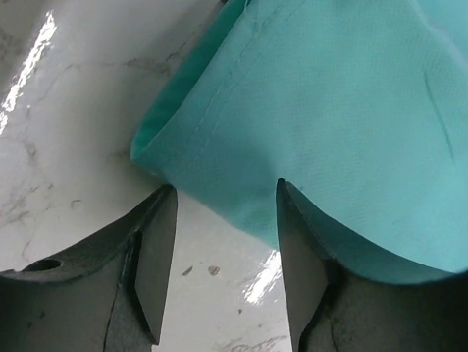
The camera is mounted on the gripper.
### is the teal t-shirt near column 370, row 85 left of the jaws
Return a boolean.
False

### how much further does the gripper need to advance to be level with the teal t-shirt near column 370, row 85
About 4.4cm, forward only.

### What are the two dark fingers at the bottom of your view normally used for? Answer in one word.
Gripping

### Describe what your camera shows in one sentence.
Two dark gripper fingers point toward a piece of teal cloth lying on a shiny, pale surface with grey marbled markings.

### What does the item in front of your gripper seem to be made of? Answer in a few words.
Soft woven fabric

